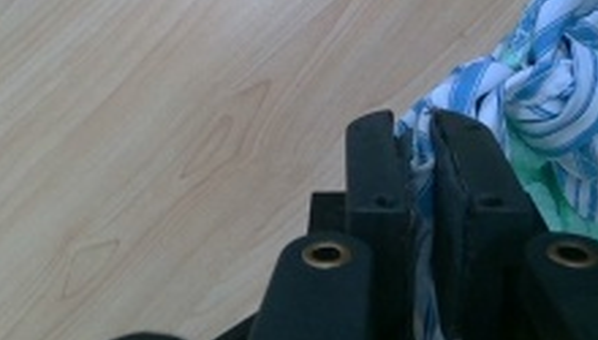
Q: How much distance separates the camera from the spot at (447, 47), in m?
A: 0.273 meters or so.
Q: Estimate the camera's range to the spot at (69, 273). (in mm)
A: That's 265 millimeters.
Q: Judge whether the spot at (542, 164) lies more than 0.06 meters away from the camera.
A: yes
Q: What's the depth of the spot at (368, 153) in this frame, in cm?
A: 8.9 centimeters or so.
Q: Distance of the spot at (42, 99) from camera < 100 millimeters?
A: no
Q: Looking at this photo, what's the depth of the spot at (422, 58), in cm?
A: Depth: 27.3 centimeters.
